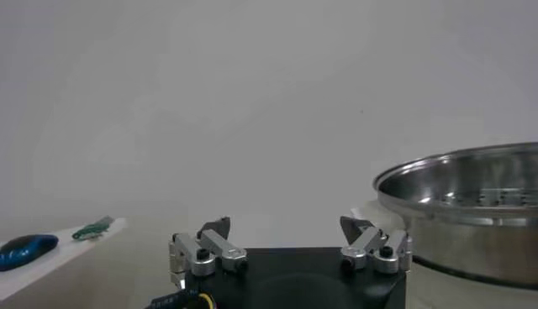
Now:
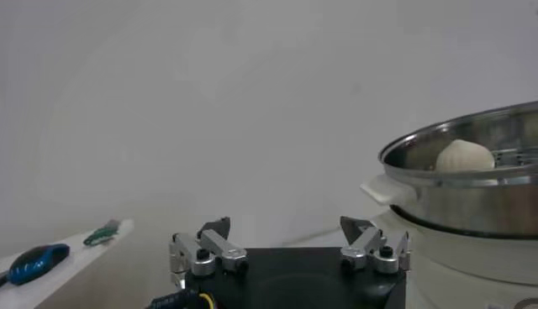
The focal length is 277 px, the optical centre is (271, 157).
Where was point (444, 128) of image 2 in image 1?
[444, 160]
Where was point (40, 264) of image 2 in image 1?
[26, 252]
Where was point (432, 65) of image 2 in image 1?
[441, 94]
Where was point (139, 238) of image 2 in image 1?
[131, 237]
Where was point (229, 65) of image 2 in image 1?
[238, 76]
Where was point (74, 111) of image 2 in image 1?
[82, 105]
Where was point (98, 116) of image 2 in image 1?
[105, 112]
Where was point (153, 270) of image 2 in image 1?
[140, 272]
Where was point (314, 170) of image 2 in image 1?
[313, 188]
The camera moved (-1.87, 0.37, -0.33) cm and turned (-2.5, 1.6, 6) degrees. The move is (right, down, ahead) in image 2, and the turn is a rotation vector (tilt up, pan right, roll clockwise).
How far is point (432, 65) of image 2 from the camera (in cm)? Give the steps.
Match in image 1: (441, 94)
Lens distortion: small
With the camera's turn undone = (441, 94) rotated by (2.5, -1.6, -6) degrees = (424, 65)
Disparity in x = 424 − 432 = -8 px, too small to triangulate
Depth ≈ 63.6 cm
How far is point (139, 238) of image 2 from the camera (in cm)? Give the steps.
Match in image 1: (131, 237)
Lens distortion: small
With the camera's turn undone = (131, 237) rotated by (2.5, -1.6, -6) degrees = (132, 240)
Disparity in x = 132 − 139 = -7 px, too small to triangulate
Depth ≈ 65.9 cm
